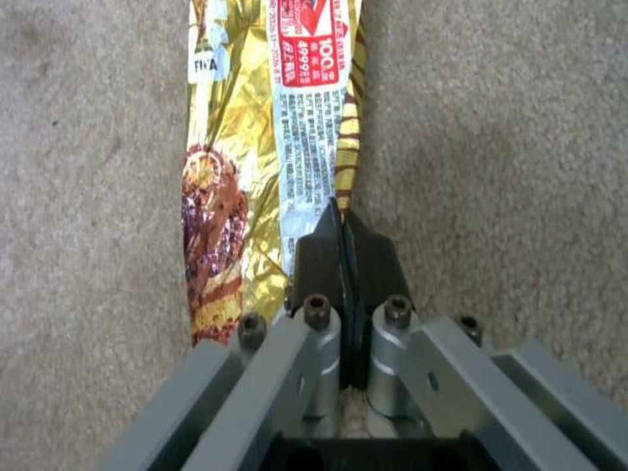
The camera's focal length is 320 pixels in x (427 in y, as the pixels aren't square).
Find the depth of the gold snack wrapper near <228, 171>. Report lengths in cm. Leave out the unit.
13.9
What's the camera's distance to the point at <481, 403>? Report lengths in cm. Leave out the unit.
6.2
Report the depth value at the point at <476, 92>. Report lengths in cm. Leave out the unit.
13.9
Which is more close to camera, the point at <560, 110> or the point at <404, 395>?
point at <404, 395>
